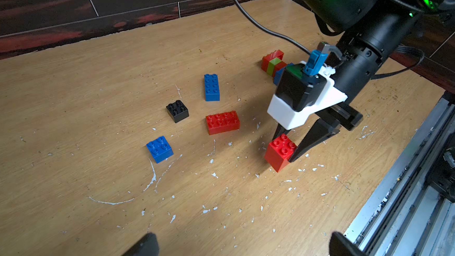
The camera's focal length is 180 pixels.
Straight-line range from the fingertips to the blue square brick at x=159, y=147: 25.0 centimetres.
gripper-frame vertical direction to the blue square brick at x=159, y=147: Down.
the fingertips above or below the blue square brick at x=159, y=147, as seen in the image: Below.
